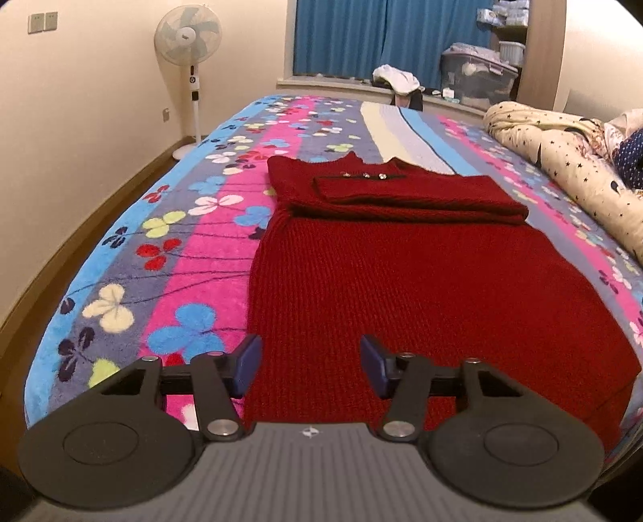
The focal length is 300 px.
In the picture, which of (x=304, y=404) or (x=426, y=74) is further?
(x=426, y=74)

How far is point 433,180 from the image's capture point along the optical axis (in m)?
0.51

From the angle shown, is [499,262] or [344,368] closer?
[344,368]

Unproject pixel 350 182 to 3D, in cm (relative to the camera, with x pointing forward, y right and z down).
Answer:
(46.1, 5.7, -13.7)

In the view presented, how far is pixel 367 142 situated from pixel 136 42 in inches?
61.89

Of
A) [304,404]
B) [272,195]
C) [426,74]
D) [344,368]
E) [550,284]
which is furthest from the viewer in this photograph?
[426,74]

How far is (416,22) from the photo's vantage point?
1880mm

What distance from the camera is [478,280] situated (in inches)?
12.92

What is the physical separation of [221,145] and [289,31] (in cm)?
192.0

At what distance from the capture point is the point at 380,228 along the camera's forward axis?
39.5 cm

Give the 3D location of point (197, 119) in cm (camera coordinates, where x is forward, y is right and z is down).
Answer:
(190.3, -86.6, -110.7)

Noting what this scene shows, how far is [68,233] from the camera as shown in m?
1.03

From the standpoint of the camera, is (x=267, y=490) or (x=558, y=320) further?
(x=558, y=320)

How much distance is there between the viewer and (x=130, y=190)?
1.49 m

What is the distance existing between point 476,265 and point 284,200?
0.27 meters

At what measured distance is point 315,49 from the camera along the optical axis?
2.16 meters

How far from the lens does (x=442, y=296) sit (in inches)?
11.91

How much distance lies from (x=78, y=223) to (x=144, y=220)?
3.697 feet

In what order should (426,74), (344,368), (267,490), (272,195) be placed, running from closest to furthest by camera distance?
(267,490) < (344,368) < (272,195) < (426,74)

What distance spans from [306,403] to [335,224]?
0.25 metres

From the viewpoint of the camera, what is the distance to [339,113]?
1.12 m

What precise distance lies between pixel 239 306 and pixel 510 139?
1.46m

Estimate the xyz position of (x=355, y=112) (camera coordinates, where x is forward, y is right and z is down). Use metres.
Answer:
(1.158, 0.176, -0.674)
